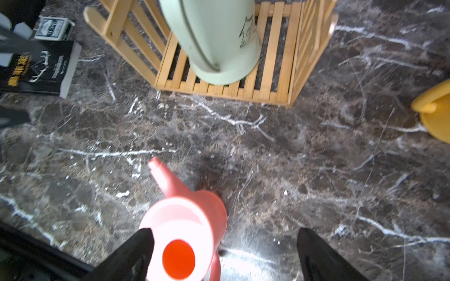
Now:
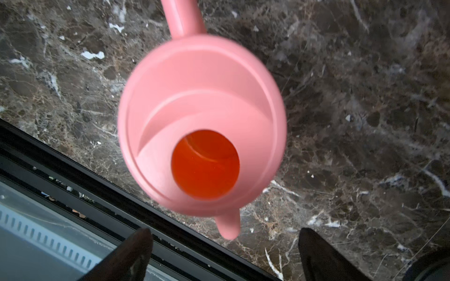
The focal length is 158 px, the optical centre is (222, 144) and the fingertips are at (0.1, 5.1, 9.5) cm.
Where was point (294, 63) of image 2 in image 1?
[239, 168]
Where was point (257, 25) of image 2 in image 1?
[212, 154]
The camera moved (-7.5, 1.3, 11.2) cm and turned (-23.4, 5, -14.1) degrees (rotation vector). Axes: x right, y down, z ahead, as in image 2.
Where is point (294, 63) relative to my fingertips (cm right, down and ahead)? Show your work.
Match in image 1: (239, 168)
Lens distortion: small
Corrected for the turn = (239, 168) rotated by (23.4, -5, 14.1) degrees = (227, 105)
Disparity in x = 227 - 294 = -67 px
Pixels from centre = 227 - 222 = 5 px
Depth = (focal length × move right - pixels from centre × move ahead) / disparity = (158 × (-7.5) - 5 × 11.2) / (-67) = (-1185 - 56) / (-67) = -1241 / (-67) = 18.5 cm
Right of the camera ≈ 8.4 cm
Down from the camera ≈ -8.8 cm
From the fingertips = (right, down, depth) - fingertips = (8.4, -8.8, 18.5) - (0.1, 5.1, 9.5) = (8.3, -13.9, 9.0) cm
Between the fingers? no
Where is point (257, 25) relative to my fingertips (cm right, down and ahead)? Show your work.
Match in image 1: (212, 154)
Lens distortion: small, but non-square pixels can throw off triangulation
Depth by eye ≈ 18.1 cm
Right of the camera ≈ 3.9 cm
Down from the camera ≈ -12.8 cm
From the fingertips = (right, down, depth) - fingertips = (3.9, -12.8, 18.1) - (0.1, 5.1, 9.5) = (3.8, -17.9, 8.6) cm
Between the fingers? no
